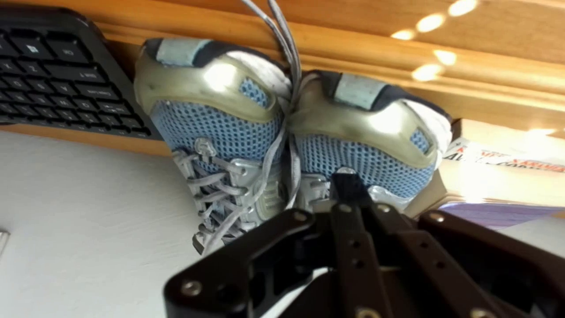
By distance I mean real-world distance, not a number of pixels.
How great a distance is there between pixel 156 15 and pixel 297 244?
0.176 metres

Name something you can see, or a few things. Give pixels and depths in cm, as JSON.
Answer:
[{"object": "shoes", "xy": [216, 97], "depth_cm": 15.9}, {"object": "keyboard", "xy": [58, 75], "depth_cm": 22.3}]

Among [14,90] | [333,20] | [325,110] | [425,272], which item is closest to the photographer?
[425,272]

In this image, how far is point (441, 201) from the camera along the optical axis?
26.7 cm

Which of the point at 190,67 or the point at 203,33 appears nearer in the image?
the point at 190,67

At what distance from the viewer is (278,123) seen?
0.672ft

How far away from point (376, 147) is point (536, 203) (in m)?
0.174

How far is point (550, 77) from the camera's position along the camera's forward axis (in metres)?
0.211

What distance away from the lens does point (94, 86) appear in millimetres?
228

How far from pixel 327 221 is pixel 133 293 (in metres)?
0.356

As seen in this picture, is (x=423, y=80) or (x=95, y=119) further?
(x=95, y=119)

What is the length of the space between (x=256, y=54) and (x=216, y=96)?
0.034 m

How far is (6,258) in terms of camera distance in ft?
1.293

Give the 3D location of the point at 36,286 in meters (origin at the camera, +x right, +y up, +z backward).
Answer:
(-0.296, -0.151, -0.387)

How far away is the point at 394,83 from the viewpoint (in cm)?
21.8

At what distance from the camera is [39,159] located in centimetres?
43.3

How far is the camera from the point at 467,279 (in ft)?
0.263

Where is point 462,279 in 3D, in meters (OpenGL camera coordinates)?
(0.044, -0.030, -0.080)
